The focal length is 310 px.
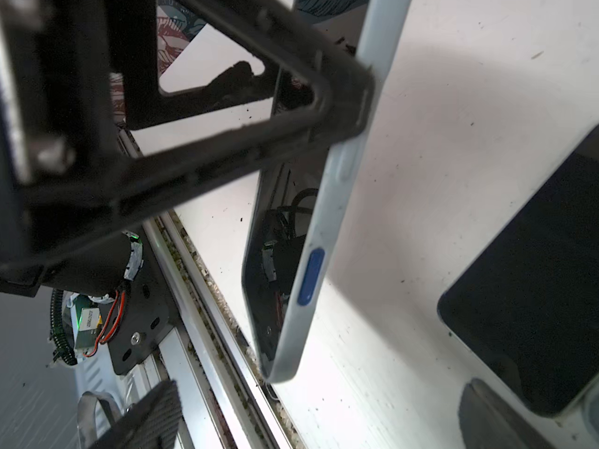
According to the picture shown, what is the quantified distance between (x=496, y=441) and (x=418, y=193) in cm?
16.2

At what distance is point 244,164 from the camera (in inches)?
2.88

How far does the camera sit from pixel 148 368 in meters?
0.278

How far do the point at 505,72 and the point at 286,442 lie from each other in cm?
28.3

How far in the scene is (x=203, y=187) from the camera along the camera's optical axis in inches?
2.79

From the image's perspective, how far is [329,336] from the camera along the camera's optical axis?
212 mm

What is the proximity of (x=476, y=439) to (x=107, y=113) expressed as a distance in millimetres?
114

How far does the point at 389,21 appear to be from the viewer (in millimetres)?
76

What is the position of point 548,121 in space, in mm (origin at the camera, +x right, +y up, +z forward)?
(160, 62, 189)

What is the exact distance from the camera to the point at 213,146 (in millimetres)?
69

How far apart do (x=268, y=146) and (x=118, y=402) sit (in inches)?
11.51

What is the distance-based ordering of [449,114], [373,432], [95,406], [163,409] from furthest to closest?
1. [95,406]
2. [449,114]
3. [373,432]
4. [163,409]

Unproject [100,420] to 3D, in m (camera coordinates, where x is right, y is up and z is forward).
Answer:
(-0.152, -0.141, 0.258)

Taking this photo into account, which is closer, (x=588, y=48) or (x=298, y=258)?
(x=298, y=258)

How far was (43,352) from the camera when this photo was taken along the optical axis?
13.95 inches

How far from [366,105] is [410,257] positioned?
0.145 meters

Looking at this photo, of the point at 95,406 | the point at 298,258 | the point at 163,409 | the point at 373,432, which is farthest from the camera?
the point at 95,406

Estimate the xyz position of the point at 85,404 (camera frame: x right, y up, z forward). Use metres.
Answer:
(-0.171, -0.136, 0.271)

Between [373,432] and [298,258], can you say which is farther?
[373,432]

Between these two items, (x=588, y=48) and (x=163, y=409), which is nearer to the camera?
(x=163, y=409)

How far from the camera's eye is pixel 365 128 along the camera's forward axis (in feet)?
0.276

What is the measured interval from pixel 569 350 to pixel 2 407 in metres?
0.500

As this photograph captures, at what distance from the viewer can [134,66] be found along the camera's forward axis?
0.133 meters
